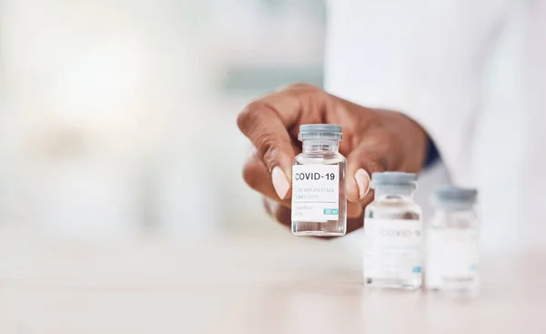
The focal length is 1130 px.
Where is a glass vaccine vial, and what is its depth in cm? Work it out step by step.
Pixel: (393, 233)
Edge pixels: (393, 172), (393, 288)
Span in the image = 288 - 172 = 116 px
Real span ≈ 5.1 cm
Distance from the camera = focal length * real span / span in the image = 1130 * 5.1 / 116 = 49.7 cm
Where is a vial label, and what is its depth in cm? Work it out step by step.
Pixel: (392, 248)
Edge pixels: (384, 219), (401, 279)
Span in the image = sqrt((401 - 384)^2 + (279 - 219)^2) = 62 px
Real span ≈ 2.8 cm
Distance from the camera = focal length * real span / span in the image = 1130 * 2.8 / 62 = 51.0 cm
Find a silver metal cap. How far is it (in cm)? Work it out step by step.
Pixel: (393, 179)
Edge pixels: (371, 180), (416, 179)
Span in the image = sqrt((416 - 371)^2 + (180 - 179)^2) = 45 px
Real span ≈ 2.0 cm
Distance from the camera = focal length * real span / span in the image = 1130 * 2.0 / 45 = 50.2 cm
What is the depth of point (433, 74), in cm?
69.0
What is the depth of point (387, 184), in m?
0.51
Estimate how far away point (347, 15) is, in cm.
75.0
